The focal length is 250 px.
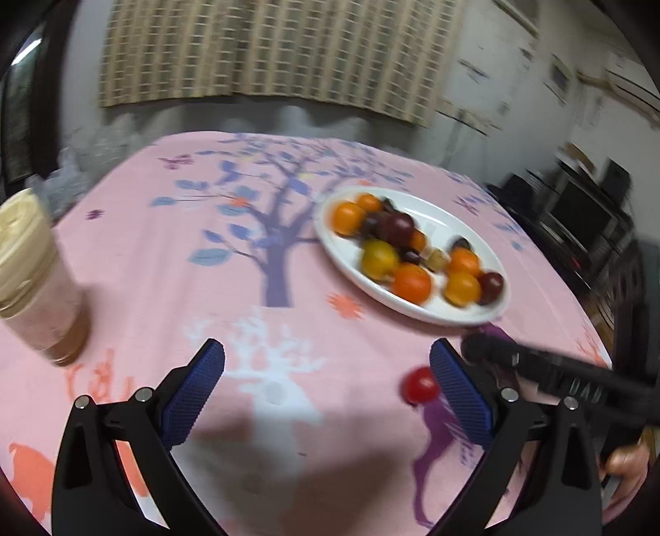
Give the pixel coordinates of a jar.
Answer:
(37, 279)

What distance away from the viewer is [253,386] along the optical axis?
0.157 metres

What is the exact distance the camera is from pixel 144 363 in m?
0.141

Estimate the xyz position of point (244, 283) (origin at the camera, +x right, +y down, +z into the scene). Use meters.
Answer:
(-0.074, 0.011, 0.221)

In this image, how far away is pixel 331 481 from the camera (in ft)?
0.385

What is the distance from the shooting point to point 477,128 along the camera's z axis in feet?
3.155

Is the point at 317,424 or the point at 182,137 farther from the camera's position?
the point at 182,137

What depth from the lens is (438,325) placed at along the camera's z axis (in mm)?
230

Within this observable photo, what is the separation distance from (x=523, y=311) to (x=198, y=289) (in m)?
0.394

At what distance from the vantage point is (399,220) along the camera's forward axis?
24.4 cm

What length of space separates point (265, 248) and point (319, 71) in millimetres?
844

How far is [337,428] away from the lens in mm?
146

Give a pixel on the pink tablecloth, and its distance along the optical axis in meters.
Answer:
(248, 289), 0.217 meters

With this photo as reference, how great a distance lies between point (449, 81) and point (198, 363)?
51.44 inches

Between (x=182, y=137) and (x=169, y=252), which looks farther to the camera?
(x=182, y=137)

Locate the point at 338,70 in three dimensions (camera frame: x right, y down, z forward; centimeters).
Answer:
(4.3, -74.0, 72.0)

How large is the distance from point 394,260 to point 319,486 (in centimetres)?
19.9

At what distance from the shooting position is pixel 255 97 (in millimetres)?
805

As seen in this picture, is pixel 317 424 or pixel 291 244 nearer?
pixel 317 424
